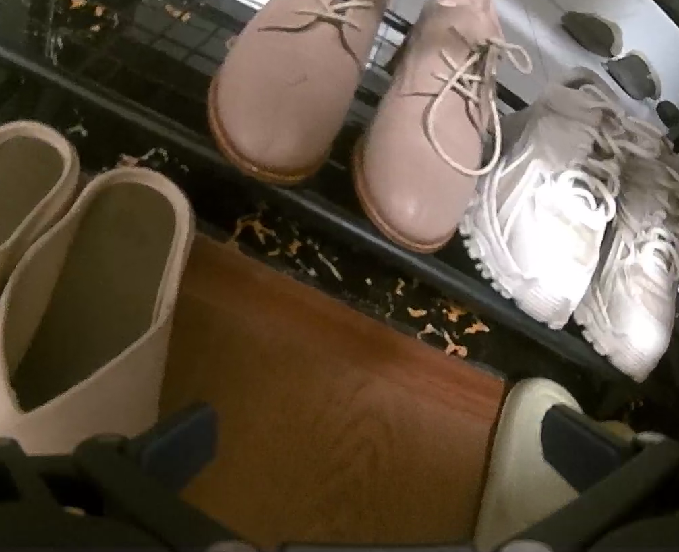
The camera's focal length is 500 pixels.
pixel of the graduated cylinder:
not in this picture
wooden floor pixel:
(319, 383)
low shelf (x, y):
(306, 214)
